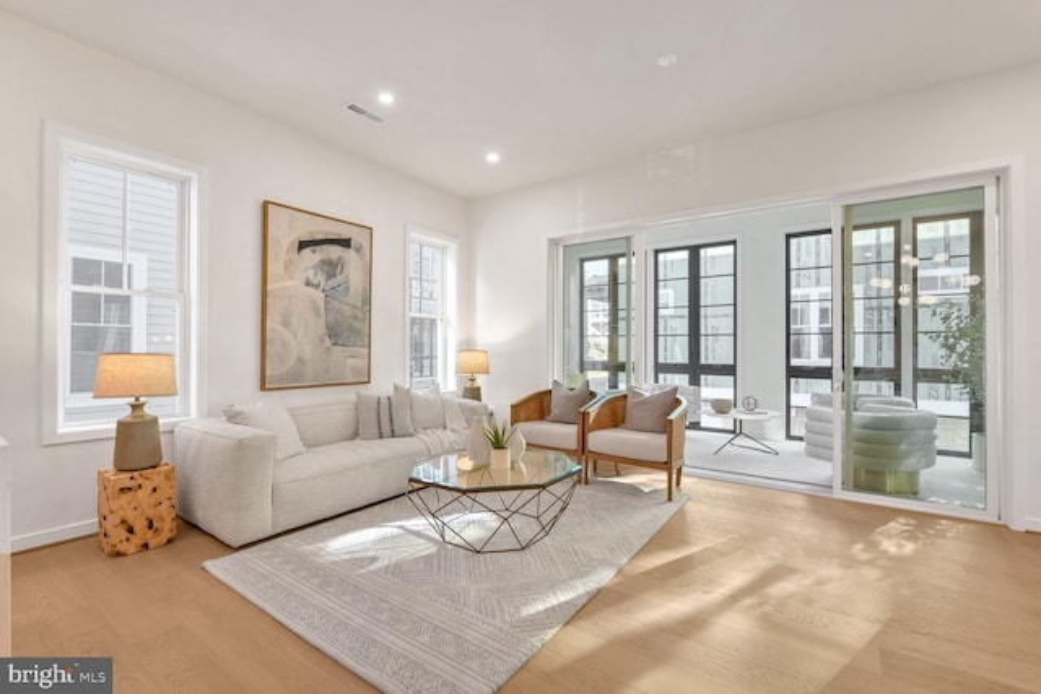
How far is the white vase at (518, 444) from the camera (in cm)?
314.5
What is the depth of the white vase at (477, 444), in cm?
305.7
